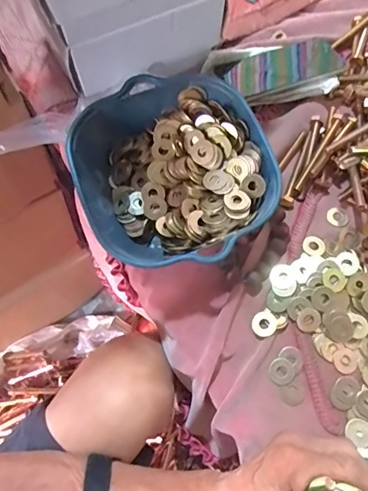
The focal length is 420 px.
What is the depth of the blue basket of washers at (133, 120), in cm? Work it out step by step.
Edges: (70, 170), (280, 171)
True size: about 21.7 cm
Size in pixels = sqrt((280 - 70)^2 + (171 - 170)^2) = 210 px
Distance from the camera = focal length * true size / size in pixels = 420 * 21.7 / 210 = 43.4 cm
